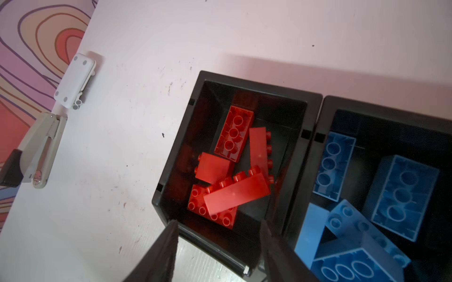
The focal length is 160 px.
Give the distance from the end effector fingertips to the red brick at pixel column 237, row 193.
About 5.9 cm from the red brick at pixel column 237, row 193.
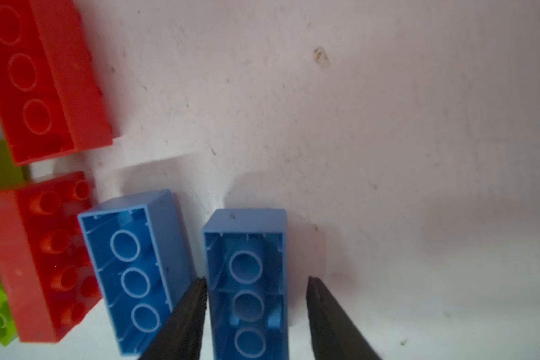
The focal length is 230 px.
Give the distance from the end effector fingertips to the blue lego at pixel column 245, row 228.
About 2.6 cm from the blue lego at pixel column 245, row 228.
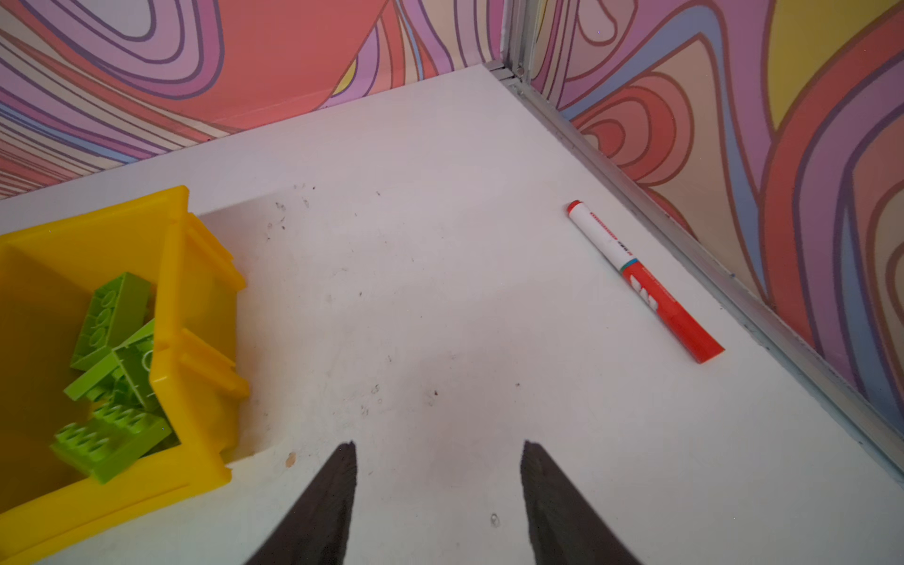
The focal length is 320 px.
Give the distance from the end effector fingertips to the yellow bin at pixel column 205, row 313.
About 19.1 cm from the yellow bin at pixel column 205, row 313.
